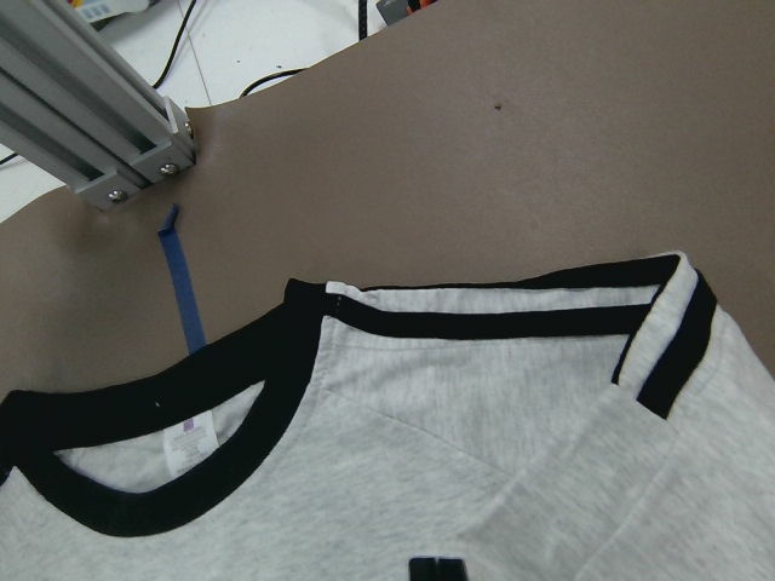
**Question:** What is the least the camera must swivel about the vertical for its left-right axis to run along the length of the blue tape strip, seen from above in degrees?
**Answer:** 73

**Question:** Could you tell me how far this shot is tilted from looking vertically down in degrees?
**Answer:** 22

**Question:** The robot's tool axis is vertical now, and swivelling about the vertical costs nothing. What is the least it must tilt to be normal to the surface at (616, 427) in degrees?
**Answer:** 9

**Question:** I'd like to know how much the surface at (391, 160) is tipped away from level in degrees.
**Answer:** 0

